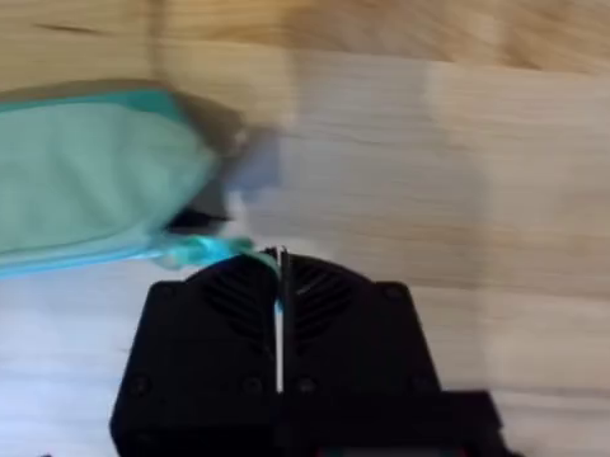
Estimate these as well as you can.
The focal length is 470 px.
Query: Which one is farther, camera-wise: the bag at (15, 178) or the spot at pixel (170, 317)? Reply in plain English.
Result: The more distant is the bag at (15, 178).
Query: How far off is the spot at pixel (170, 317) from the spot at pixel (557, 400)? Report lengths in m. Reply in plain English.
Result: Close to 0.320 meters.
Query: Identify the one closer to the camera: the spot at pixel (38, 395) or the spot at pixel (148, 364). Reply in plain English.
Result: The spot at pixel (148, 364) is closer.
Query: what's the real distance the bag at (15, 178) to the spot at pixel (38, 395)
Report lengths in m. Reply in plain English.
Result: Best guess: 0.226 meters.
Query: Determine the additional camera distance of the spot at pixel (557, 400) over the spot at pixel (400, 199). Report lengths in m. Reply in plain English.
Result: By about 0.083 meters.
